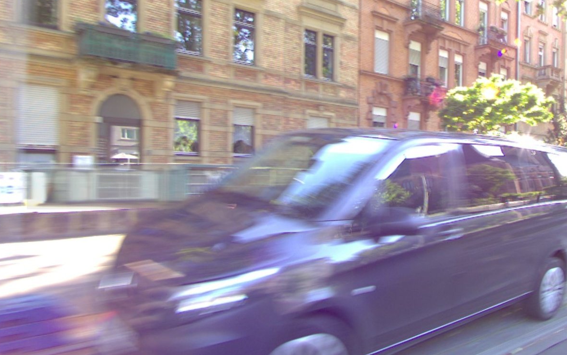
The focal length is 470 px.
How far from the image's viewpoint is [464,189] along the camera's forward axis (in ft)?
12.8

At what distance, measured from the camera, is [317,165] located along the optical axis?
16.2 feet

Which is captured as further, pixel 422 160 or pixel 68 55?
pixel 68 55

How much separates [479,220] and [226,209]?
6.79 ft

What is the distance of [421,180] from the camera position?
4.04 metres

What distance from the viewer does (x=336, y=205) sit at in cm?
303

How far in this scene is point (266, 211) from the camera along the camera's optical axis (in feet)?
10.6

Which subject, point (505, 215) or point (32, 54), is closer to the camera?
point (505, 215)

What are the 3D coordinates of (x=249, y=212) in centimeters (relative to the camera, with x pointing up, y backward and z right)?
(-23, -320, -22)

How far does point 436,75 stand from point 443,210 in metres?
21.6

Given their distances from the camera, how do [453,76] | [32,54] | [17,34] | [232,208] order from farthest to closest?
1. [453,76]
2. [32,54]
3. [17,34]
4. [232,208]

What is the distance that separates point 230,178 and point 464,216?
2033mm

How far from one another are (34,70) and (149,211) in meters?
12.2

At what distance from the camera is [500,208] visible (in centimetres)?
412

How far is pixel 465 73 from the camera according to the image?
27054 mm

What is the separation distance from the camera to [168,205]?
3740mm

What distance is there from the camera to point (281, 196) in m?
3.35

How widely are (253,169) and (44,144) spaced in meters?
12.0

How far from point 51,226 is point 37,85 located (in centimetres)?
703

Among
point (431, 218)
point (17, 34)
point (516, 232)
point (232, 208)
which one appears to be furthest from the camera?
point (516, 232)

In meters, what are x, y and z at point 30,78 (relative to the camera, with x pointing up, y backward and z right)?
(2.67, -13.83, -7.05)

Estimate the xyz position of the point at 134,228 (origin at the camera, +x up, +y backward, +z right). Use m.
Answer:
(-0.33, -3.29, -1.00)

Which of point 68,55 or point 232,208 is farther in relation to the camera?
point 68,55
